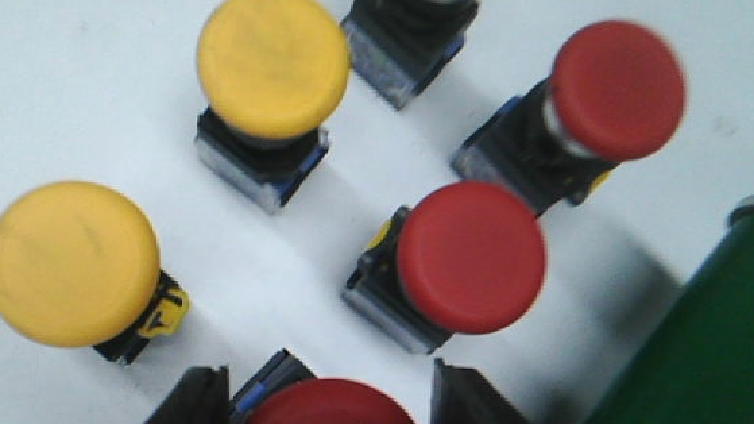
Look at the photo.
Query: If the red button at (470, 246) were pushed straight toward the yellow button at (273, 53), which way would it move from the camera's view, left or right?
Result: left
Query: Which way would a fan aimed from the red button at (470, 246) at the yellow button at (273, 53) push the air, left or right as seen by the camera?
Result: left
